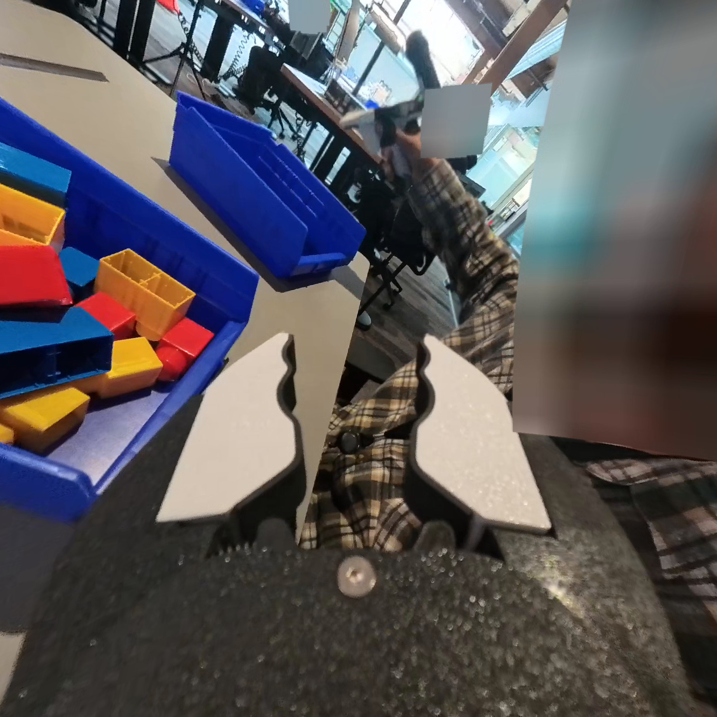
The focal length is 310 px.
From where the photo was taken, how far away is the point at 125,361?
236 mm

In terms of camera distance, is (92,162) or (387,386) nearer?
(92,162)

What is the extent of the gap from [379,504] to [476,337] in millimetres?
265

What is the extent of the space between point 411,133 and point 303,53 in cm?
386.1

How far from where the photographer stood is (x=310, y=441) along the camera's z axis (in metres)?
0.342

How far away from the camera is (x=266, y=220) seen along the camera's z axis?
18.34 inches

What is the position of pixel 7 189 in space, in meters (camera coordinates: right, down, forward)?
(-0.215, -0.103, 0.194)

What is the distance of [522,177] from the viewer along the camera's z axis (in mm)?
4479

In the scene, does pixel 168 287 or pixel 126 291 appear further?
pixel 168 287

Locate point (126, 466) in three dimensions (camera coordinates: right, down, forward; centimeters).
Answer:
(-5.2, 2.4, 7.0)

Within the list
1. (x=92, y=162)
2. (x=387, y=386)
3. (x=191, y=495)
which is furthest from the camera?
(x=387, y=386)

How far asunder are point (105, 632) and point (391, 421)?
0.369 m

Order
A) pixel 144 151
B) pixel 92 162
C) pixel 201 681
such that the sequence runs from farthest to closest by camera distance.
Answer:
pixel 144 151 → pixel 92 162 → pixel 201 681

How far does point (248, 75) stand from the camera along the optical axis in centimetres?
362.1

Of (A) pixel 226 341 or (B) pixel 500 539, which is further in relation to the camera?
(A) pixel 226 341

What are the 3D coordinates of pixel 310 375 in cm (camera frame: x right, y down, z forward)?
(-6.2, 2.3, 41.0)

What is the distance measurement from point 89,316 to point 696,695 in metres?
0.411

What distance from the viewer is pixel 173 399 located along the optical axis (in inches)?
8.83

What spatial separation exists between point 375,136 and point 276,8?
412.8 cm

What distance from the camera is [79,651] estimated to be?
0.044m

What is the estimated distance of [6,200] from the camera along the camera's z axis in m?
0.199

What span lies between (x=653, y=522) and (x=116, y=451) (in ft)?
1.224

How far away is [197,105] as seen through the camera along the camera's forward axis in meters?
0.472
